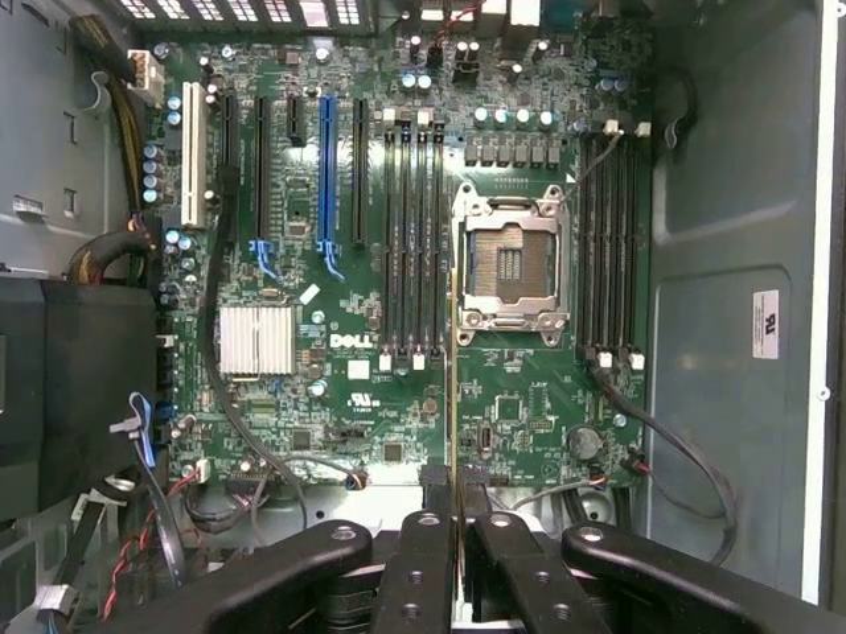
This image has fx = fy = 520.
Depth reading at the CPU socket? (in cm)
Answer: 33.2 cm
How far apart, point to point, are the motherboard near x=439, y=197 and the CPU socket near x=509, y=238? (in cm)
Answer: 5.2 cm
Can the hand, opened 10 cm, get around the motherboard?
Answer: no
